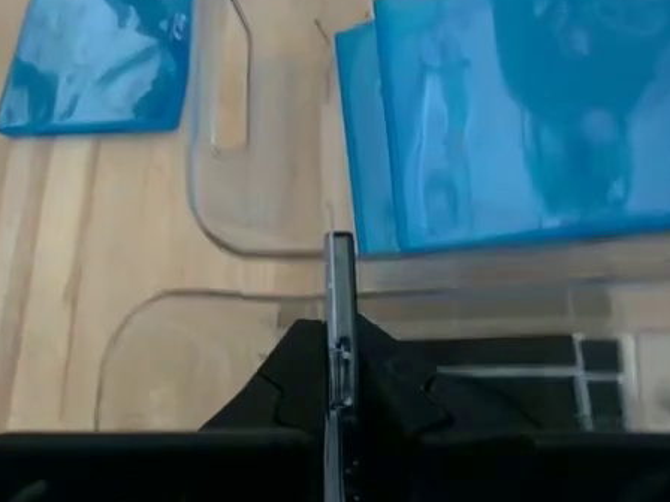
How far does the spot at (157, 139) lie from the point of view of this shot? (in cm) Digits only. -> 31.5
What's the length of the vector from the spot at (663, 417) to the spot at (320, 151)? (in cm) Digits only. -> 19.5
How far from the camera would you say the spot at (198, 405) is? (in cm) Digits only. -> 26.0
